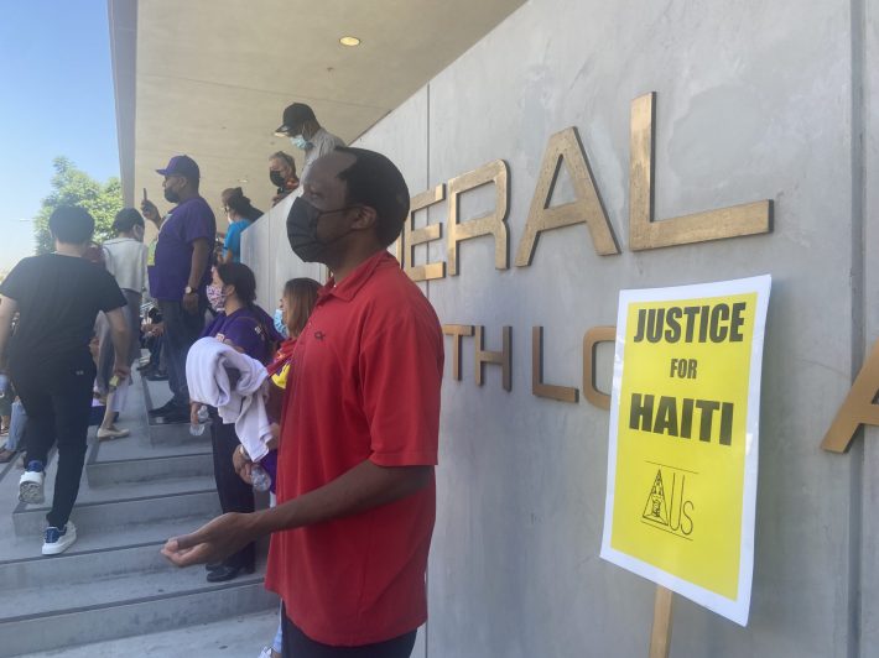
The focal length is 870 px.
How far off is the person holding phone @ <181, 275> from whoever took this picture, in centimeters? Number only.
495

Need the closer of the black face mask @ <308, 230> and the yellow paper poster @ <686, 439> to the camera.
yellow paper poster

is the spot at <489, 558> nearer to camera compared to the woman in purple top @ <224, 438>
Yes

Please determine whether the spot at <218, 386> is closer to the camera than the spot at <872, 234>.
No

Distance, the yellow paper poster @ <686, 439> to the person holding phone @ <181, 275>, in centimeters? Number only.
378

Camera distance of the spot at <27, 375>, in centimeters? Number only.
399

